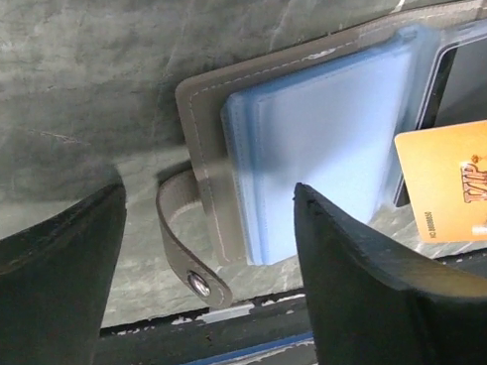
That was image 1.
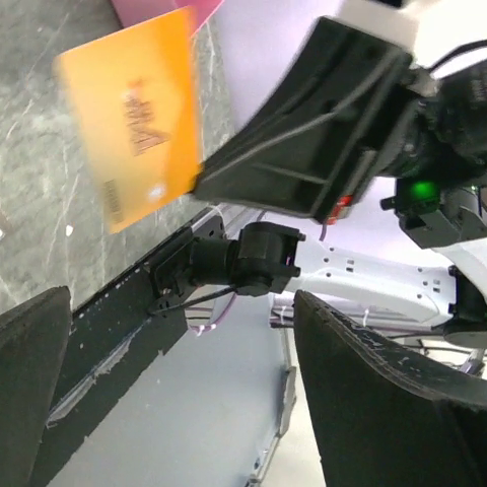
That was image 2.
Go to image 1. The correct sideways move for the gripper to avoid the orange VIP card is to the left.
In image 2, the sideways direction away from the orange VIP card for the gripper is right.
